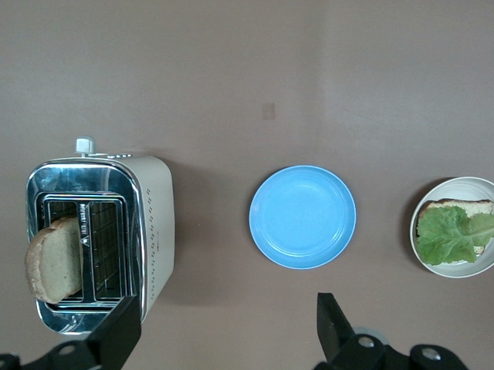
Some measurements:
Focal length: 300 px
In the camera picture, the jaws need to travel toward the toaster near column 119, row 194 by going up.
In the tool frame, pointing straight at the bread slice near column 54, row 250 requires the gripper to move down.
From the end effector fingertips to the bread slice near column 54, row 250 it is 31.5 cm.
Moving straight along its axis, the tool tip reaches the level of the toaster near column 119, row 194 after 22.2 cm.
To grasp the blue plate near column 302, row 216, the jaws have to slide right.
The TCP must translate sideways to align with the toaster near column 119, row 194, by 15.7 cm to the left.
